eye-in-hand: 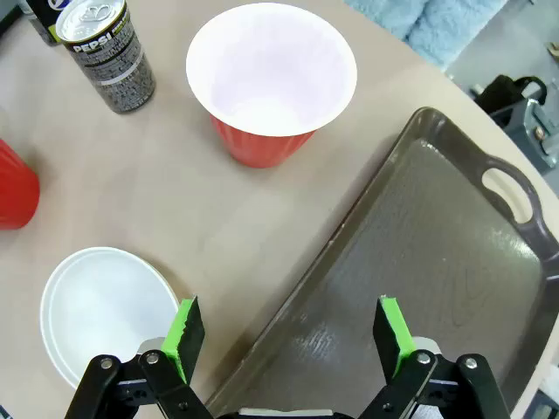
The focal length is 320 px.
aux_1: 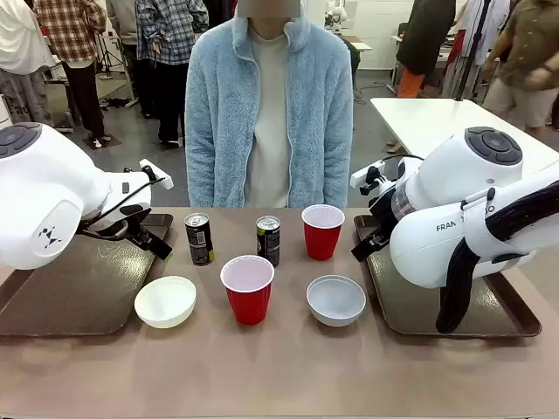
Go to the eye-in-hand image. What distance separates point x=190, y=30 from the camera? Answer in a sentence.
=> Its depth is about 27.5 cm.
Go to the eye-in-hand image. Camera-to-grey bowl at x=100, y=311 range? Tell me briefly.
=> Depth: 22.0 cm.
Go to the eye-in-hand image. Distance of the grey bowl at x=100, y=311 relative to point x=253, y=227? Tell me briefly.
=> Straight line: 14.6 cm.
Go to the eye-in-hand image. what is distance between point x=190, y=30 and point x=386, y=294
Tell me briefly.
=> Roughly 31.3 cm in a straight line.
